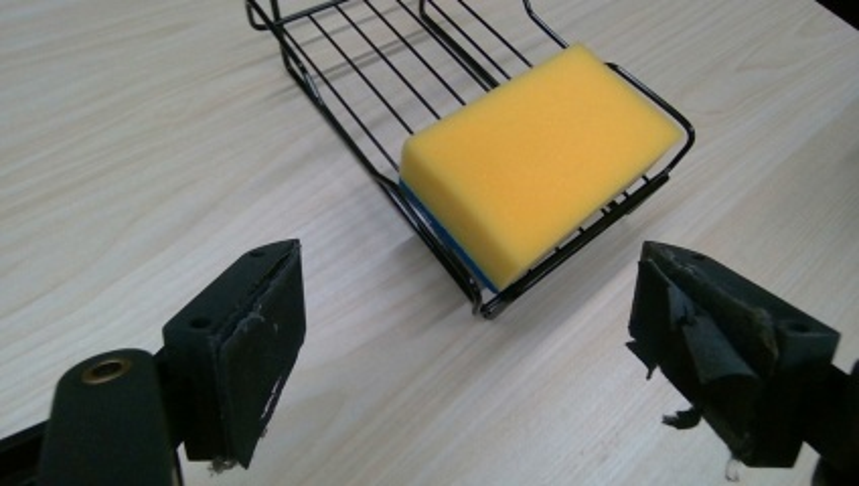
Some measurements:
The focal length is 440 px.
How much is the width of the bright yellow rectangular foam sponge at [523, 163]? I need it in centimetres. 6.7 centimetres
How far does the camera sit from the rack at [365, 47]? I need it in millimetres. 290 millimetres
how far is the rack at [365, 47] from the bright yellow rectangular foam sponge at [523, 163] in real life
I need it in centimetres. 17.0 centimetres
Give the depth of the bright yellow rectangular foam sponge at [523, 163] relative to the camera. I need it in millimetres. 176 millimetres
